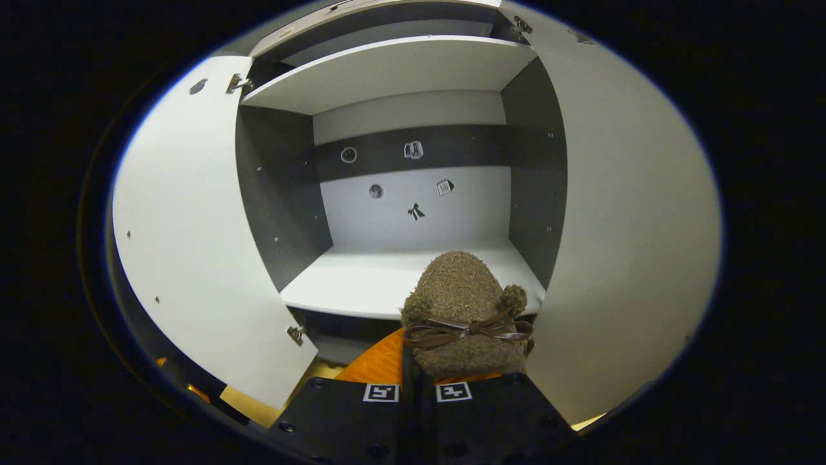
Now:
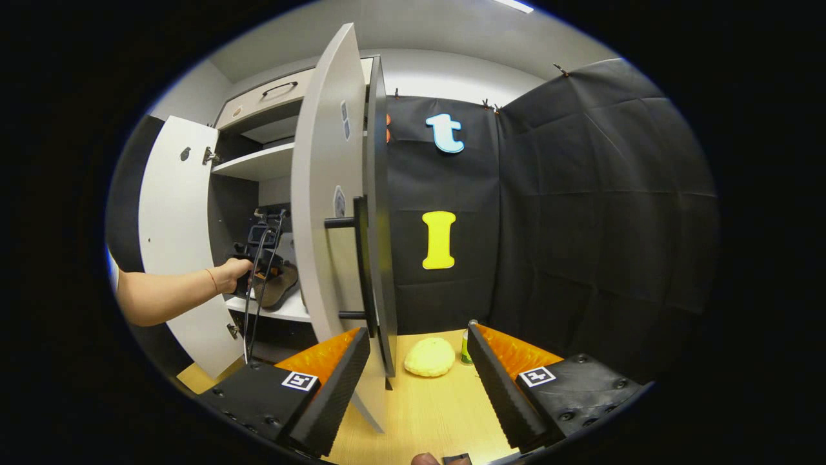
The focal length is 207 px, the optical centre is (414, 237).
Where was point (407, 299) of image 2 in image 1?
hidden
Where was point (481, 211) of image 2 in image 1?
hidden
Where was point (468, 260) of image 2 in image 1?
hidden
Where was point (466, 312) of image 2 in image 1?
hidden
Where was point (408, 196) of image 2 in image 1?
hidden
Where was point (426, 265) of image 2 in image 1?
hidden
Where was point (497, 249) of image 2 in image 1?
hidden
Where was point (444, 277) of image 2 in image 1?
hidden
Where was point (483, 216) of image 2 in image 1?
hidden
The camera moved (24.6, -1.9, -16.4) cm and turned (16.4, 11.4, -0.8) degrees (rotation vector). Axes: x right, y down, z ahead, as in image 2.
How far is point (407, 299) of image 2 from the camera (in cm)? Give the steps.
In image 1: hidden, so can't triangulate
Depth ≈ 106.0 cm
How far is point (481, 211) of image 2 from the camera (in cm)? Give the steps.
In image 1: hidden, so can't triangulate
Depth ≈ 107.2 cm
